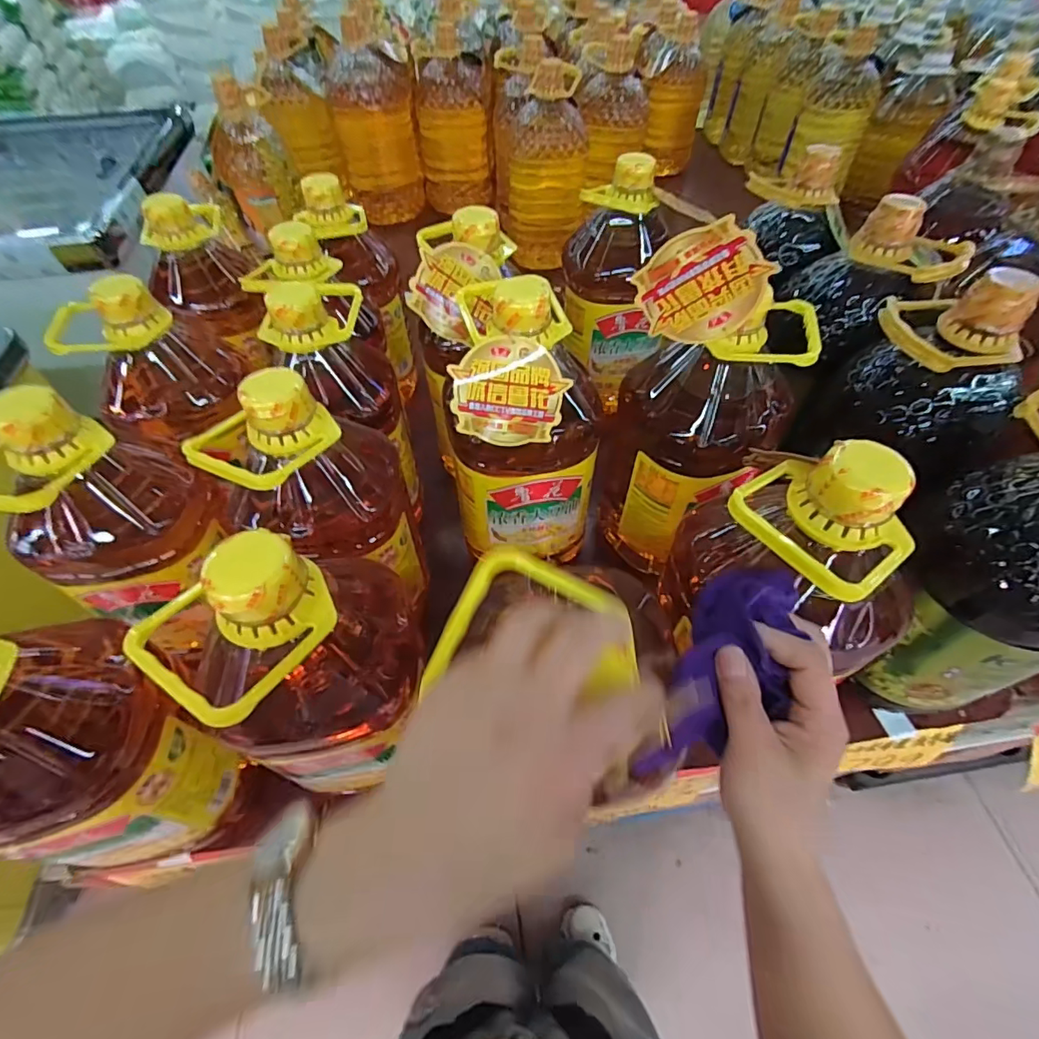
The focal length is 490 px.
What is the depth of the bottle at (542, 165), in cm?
103.0
